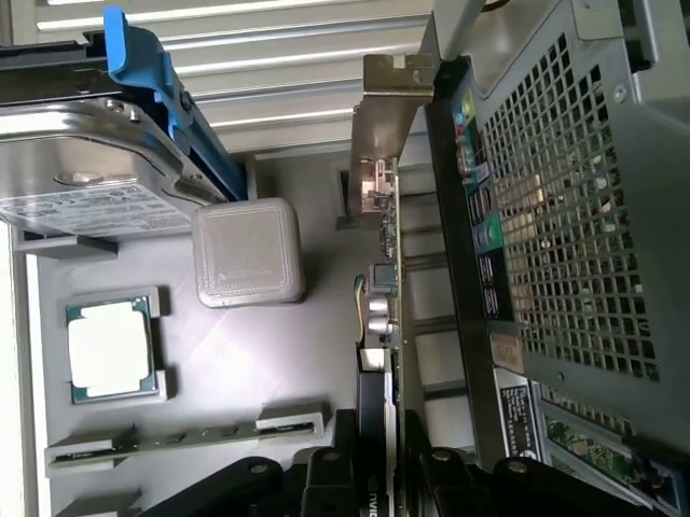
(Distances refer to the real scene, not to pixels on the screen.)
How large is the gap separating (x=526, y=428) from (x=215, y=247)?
0.206 m

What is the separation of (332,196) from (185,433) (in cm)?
16.3

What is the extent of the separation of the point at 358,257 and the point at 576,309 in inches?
5.11

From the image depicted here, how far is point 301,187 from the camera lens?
261mm

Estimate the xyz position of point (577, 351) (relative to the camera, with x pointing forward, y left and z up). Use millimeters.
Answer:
(156, -86, -33)

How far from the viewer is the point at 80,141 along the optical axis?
0.119 meters

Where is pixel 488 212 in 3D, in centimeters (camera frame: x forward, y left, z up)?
(22.0, -7.5, 2.6)

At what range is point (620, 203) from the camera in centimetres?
12.3

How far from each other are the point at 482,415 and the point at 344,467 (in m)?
0.164

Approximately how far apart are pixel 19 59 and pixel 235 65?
7.27 inches

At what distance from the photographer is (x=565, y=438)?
0.220m

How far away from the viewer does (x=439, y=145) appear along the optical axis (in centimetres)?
25.2

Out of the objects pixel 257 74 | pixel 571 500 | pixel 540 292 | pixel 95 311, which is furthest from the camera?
pixel 257 74

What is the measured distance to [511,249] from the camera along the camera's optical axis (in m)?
0.199

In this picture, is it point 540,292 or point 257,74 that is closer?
point 540,292

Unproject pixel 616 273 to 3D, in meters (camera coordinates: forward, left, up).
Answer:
(0.126, -0.082, -0.003)

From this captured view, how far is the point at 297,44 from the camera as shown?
276 millimetres

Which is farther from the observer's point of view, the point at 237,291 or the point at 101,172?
the point at 101,172

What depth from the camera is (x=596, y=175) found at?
0.425 feet

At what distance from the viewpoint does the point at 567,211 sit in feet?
0.487

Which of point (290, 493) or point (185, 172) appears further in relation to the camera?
point (185, 172)

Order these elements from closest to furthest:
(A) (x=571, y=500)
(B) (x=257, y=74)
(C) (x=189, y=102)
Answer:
(A) (x=571, y=500) → (C) (x=189, y=102) → (B) (x=257, y=74)

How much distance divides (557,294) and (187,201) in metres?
0.158
